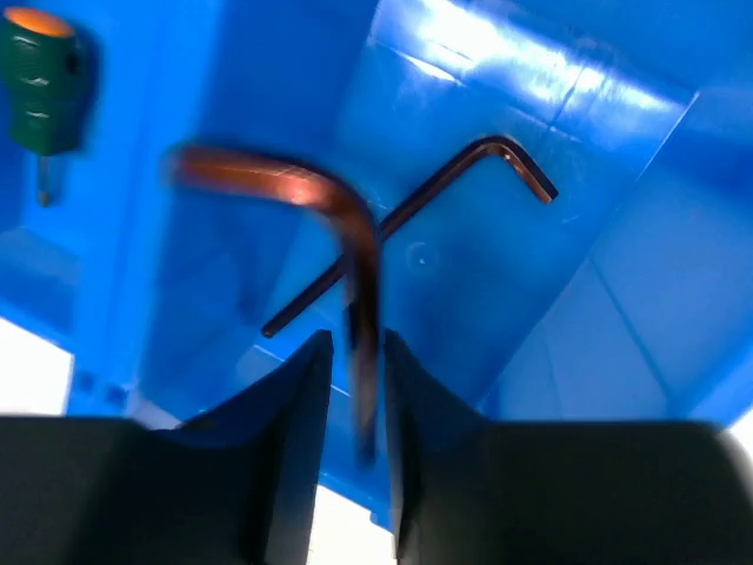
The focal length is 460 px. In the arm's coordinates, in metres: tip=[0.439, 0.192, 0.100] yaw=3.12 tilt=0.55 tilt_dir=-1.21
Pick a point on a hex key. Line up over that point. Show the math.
Hex key: pixel (500, 146)
Going straight down, the gripper lands at: (401, 263)
Offset right in the picture ≈ 0.040 m
Offset up in the picture ≈ 0.056 m
Picture right, in the arm's axes = (cos(yaw), sin(yaw)) = (cos(3.12), sin(3.12)) = (-1.000, 0.022)
Picture up, in the arm's axes = (-sin(yaw), cos(yaw)) = (-0.022, -1.000)
Move = offset right · picture right + offset up · picture up = 0.040 · (-1.000, 0.022) + 0.056 · (-0.022, -1.000) = (-0.041, -0.055) m
New position = tip + move = (0.439, 0.192) + (-0.041, -0.055) = (0.398, 0.137) m
Length of the move = √((-0.041)² + (-0.055)²) = 0.069 m
Lined up before the move (within 0.02 m)? 0.069 ≥ 0.02, so no
